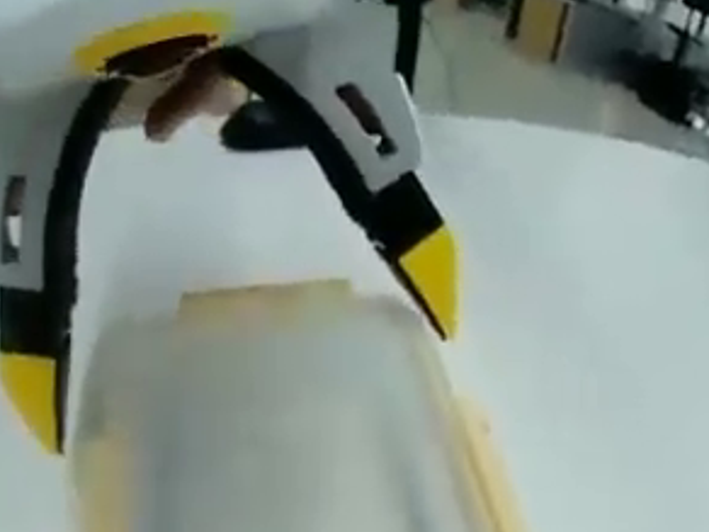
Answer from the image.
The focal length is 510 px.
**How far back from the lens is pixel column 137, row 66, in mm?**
Depth: 79 millimeters.

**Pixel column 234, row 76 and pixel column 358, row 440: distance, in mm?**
Straight line: 159 millimeters.

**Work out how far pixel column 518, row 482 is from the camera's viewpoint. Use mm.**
210 millimeters.

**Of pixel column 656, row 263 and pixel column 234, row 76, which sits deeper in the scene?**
Pixel column 656, row 263 is further away.

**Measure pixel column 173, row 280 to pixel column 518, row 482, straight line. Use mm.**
They're about 223 millimeters apart.

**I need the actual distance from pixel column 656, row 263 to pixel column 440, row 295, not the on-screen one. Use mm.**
309 millimeters

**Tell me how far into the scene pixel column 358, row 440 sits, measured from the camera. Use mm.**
Looks like 220 millimeters.

